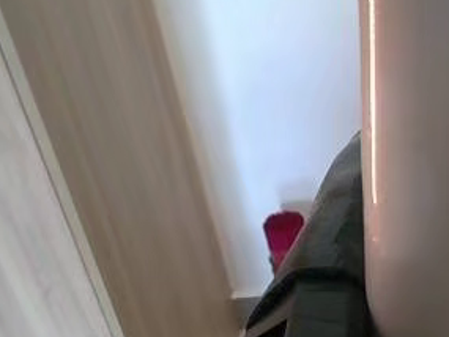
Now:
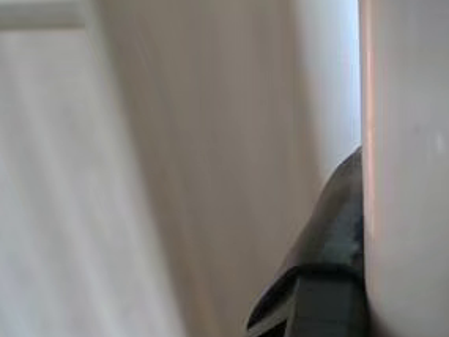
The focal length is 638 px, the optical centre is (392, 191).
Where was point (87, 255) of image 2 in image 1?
[0, 246]
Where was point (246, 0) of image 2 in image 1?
out of view
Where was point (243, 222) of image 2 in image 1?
[140, 203]
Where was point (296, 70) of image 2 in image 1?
[161, 63]
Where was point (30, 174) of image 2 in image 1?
out of view
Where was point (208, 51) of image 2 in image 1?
[88, 46]
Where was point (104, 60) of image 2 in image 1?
[10, 53]
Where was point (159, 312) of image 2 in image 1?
[82, 287]
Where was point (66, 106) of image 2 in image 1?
out of view
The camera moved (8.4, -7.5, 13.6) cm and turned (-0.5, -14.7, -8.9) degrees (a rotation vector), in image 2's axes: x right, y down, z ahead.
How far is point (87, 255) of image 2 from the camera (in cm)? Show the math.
In image 1: (0, 246)
Lens distortion: small
Without the rotation = (0, 246) rotated by (0.5, 14.7, 8.9) degrees = (195, 192)
Disparity in x = 195 - 87 = 108 px
Pixels from centre = 195 - 392 = -197 px
Depth = (focal length * move right - pixels from centre * move ahead) / disparity = (638 * 8.4 - (-197) * 13.6) / 108 = (5359.2 - (-2679.2)) / 108 = 8038.4 / 108 = 74.4 cm
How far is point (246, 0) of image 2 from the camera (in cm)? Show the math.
In image 1: out of view, so can't triangulate
Estimated depth ≈ 88.2 cm
